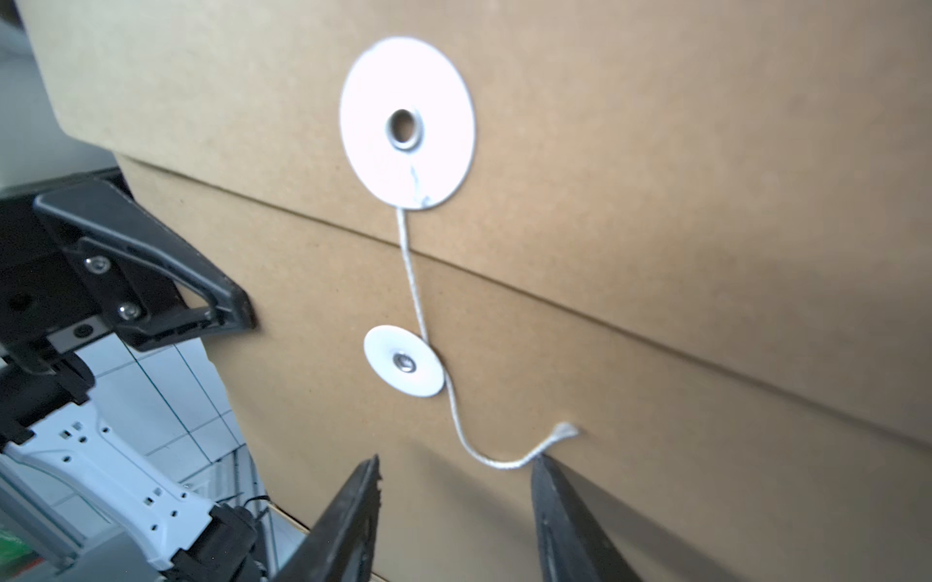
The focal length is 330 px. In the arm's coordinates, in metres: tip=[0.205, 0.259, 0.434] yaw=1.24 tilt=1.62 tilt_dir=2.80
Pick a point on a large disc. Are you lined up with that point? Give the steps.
Large disc: pixel (407, 123)
Where the gripper would land if it went straight down: (456, 477)
Error right in the image ≈ 0.003 m
Error up in the image ≈ 0.002 m
Image right, in the arm's axes = (cos(yaw), sin(yaw)) = (cos(1.24), sin(1.24)) = (0.325, 0.946)
Image up, in the arm's axes = (-sin(yaw), cos(yaw)) = (-0.946, 0.325)
Move = error right × image right + error up × image up = 0.003 × (0.325, 0.946) + 0.002 × (-0.946, 0.325) = (-0.001, 0.003) m
Goal = tip + move = (0.205, 0.259) + (-0.001, 0.003) = (0.204, 0.262) m
Distance to move = √((-0.001)² + 0.003²) = 0.003 m
Lined up (within 0.02 m)? 0.003 < 0.02, so yes
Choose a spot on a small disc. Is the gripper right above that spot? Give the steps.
Small disc: pixel (404, 368)
Where the gripper would land if it went straight down: (456, 477)
Error right in the image ≈ -0.012 m
Error up in the image ≈ 0.015 m
Image right, in the arm's axes = (cos(yaw), sin(yaw)) = (cos(1.24), sin(1.24)) = (0.325, 0.946)
Image up, in the arm's axes = (-sin(yaw), cos(yaw)) = (-0.946, 0.325)
Move = error right × image right + error up × image up = -0.012 × (0.325, 0.946) + 0.015 × (-0.946, 0.325) = (-0.018, -0.006) m
Goal = tip + move = (0.205, 0.259) + (-0.018, -0.006) = (0.187, 0.253) m
Distance to move = √((-0.018)² + (-0.006)²) = 0.019 m
Lined up (within 0.02 m)? 0.019 < 0.02, so yes
